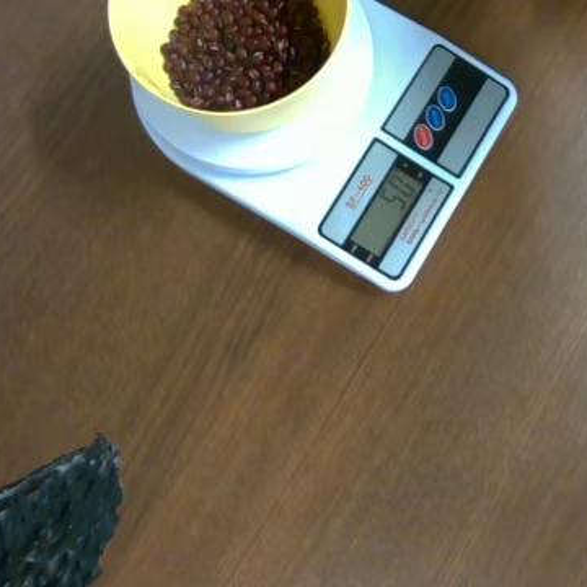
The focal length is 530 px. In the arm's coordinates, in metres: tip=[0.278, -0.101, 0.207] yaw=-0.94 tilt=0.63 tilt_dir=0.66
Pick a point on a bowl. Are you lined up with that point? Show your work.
Bowl: at (141, 46)
Spot straight below the gripper: (378, 417)
Error right in the image ≈ -0.124 m
Error up in the image ≈ 0.192 m
Image right, in the arm's axes = (cos(yaw), sin(yaw)) = (cos(-0.94), sin(-0.94)) = (0.590, -0.808)
Image up, in the arm's axes = (-sin(yaw), cos(yaw)) = (0.808, 0.590)
Move = error right × image right + error up × image up = -0.124 × (0.590, -0.808) + 0.192 × (0.808, 0.590) = (0.082, 0.213) m
Target = tip + move = (0.278, -0.101) + (0.082, 0.213) = (0.360, 0.112) m
Length of the move = √(0.082² + 0.213²) = 0.228 m
Lined up (within 0.02 m)? 0.228 ≥ 0.02, so no
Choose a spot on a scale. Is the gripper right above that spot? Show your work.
Scale: at (356, 176)
Spot straight below the gripper: (378, 417)
Error right in the image ≈ -0.013 m
Error up in the image ≈ 0.140 m
Image right, in the arm's axes = (cos(yaw), sin(yaw)) = (cos(-0.94), sin(-0.94)) = (0.590, -0.808)
Image up, in the arm's axes = (-sin(yaw), cos(yaw)) = (0.808, 0.590)
Move = error right × image right + error up × image up = -0.013 × (0.590, -0.808) + 0.140 × (0.808, 0.590) = (0.105, 0.093) m
Target = tip + move = (0.278, -0.101) + (0.105, 0.093) = (0.383, -0.008) m
Length of the move = √(0.105² + 0.093²) = 0.140 m
Lined up (within 0.02 m)? 0.140 ≥ 0.02, so no
